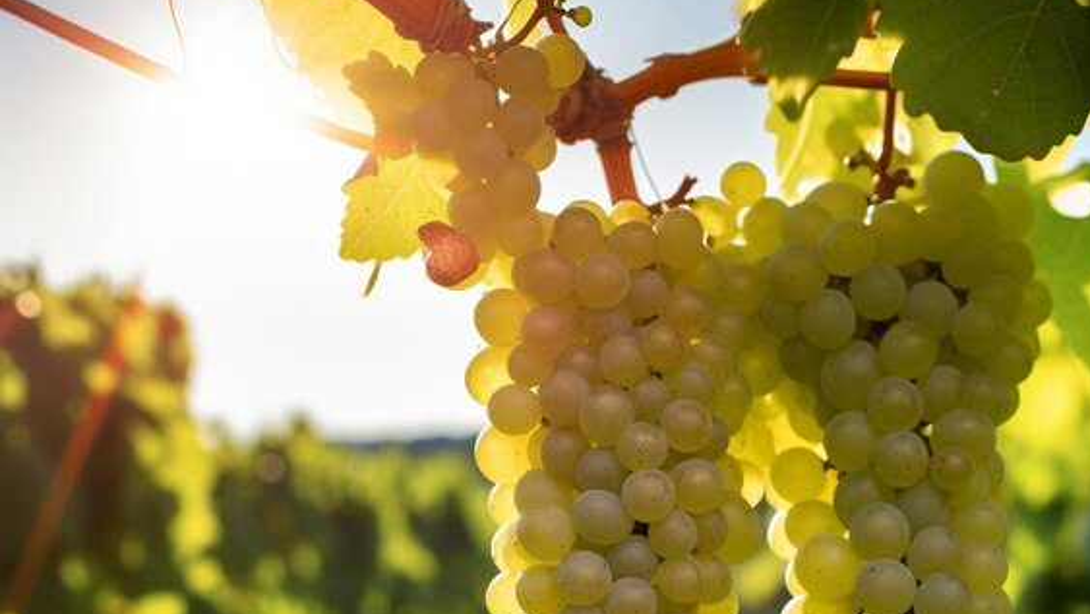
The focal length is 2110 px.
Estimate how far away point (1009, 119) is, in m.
0.552
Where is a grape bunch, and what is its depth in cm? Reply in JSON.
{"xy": [618, 551], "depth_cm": 52.0}
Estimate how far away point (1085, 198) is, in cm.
71.3
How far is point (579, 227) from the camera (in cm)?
53.0
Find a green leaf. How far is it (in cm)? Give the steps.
Pixel: (388, 212)
Edge pixels: (347, 258), (423, 169)
Apparent size = √((423 - 347)² + (258 - 169)²) = 117 px
Real size ≈ 3.1 cm
Distance from the camera = focal length · real size / apparent size = 2110 · 3.1 / 117 = 55.9 cm
